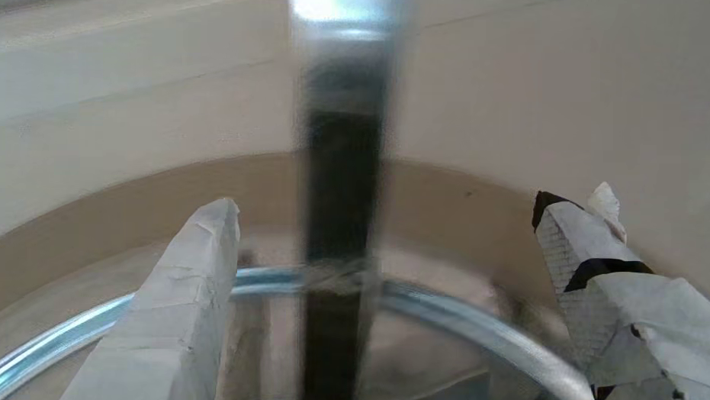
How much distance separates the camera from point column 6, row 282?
14 centimeters
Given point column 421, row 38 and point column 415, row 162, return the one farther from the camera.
point column 421, row 38
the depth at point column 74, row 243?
14 centimeters
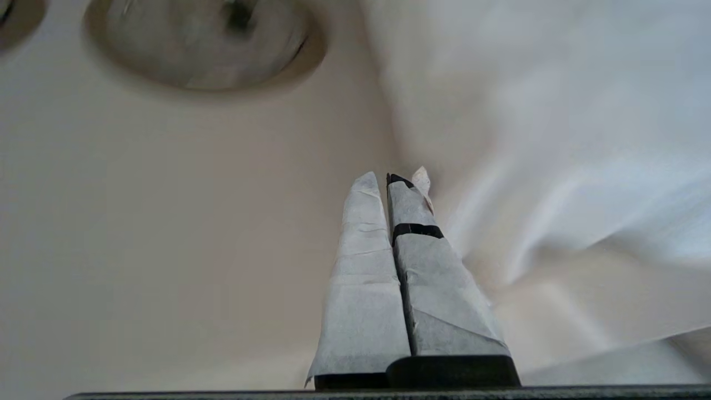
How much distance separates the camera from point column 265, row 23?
50 centimeters
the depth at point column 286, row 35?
50 centimeters
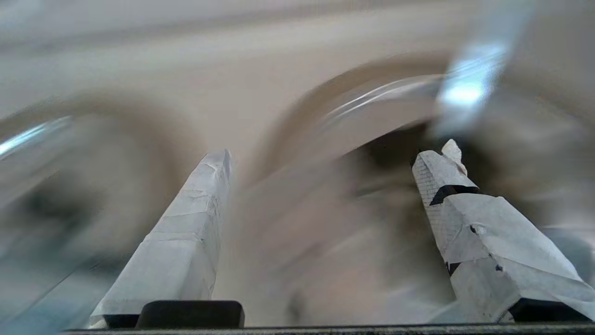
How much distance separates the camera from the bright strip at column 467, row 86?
28 centimeters
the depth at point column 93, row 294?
24 centimeters
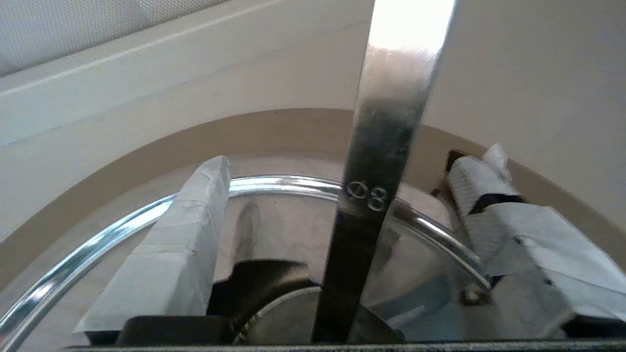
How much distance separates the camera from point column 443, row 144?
14 centimeters
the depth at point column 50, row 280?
12 centimeters
